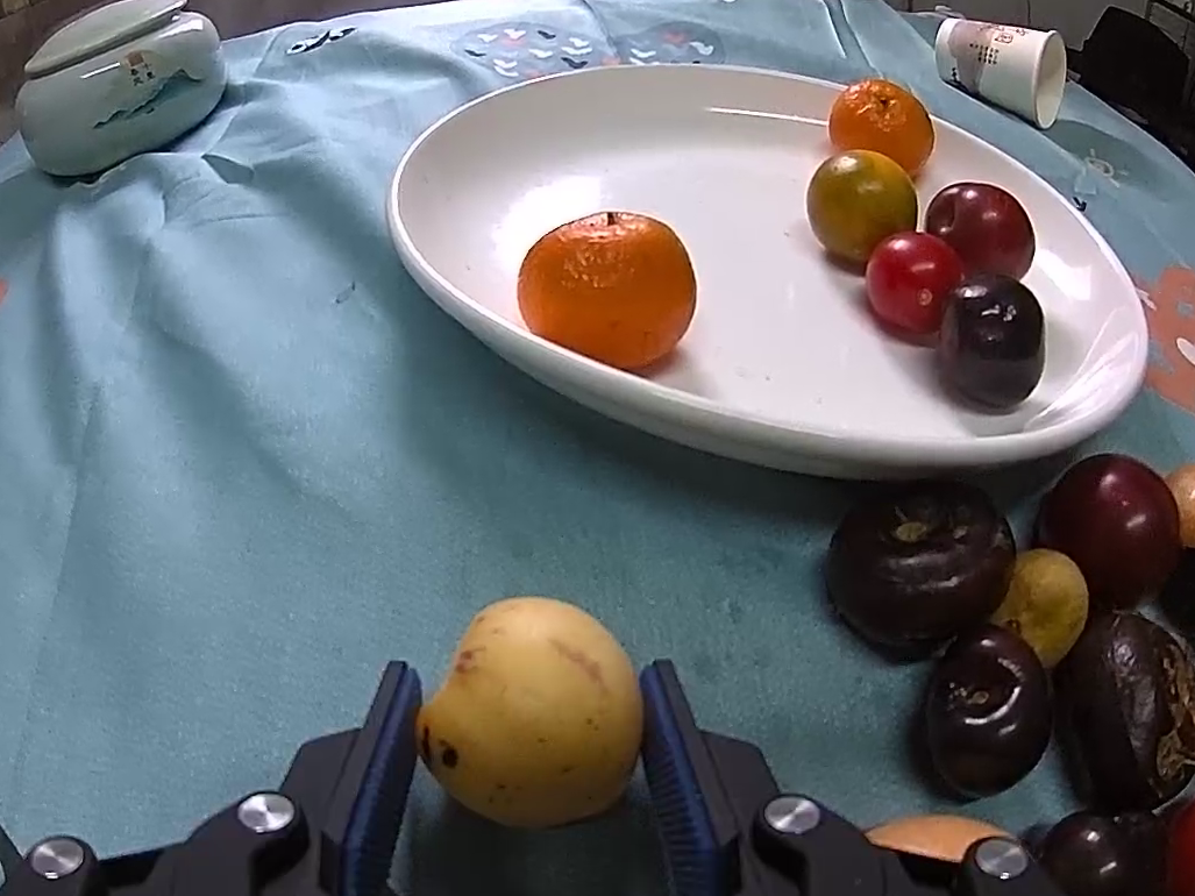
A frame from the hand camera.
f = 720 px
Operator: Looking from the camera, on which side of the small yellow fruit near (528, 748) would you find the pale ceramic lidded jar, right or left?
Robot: Left.
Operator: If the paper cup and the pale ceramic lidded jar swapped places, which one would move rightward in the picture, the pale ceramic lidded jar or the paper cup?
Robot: The pale ceramic lidded jar.
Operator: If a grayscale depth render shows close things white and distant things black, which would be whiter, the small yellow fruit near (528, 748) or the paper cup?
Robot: The small yellow fruit.
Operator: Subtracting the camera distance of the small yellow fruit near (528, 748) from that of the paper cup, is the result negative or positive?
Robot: Positive.
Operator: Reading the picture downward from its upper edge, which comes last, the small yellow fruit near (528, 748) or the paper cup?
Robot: The small yellow fruit.
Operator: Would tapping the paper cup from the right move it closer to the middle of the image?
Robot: Yes.
